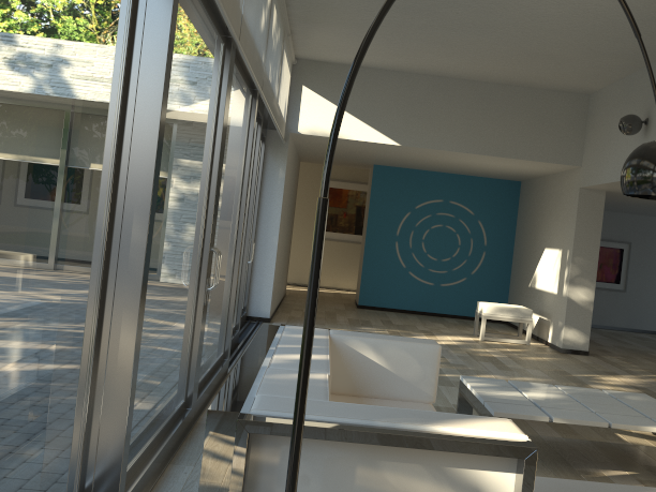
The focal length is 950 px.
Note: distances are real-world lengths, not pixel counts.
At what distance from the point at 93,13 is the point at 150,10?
0.51m

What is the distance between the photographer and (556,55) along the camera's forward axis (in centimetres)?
900

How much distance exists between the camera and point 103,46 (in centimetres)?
295

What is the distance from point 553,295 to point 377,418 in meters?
9.50

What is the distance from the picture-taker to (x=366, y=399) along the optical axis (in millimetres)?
4451

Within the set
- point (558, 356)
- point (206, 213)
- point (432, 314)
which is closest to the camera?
point (206, 213)

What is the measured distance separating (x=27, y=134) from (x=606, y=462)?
405cm

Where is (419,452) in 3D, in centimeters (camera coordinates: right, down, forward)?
(24, 54, 250)

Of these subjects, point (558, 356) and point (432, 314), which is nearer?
point (558, 356)

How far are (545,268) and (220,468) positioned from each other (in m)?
10.3

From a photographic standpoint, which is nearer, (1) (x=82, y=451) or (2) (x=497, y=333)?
(1) (x=82, y=451)

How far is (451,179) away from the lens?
14396 mm

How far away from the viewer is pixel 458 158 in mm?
11698

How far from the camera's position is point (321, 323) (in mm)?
11587

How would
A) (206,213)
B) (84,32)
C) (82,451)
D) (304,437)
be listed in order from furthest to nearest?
(206,213)
(82,451)
(84,32)
(304,437)

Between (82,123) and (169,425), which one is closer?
(82,123)

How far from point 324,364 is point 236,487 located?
107 centimetres

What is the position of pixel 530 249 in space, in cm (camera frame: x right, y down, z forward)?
(286, 5, 1328)

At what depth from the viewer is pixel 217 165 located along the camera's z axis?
5.12m

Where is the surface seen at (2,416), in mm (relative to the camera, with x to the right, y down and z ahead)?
(-793, 417, 2389)

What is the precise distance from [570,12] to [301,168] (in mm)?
11131

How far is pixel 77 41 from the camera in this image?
2.66 m

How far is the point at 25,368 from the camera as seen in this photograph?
8.29 ft
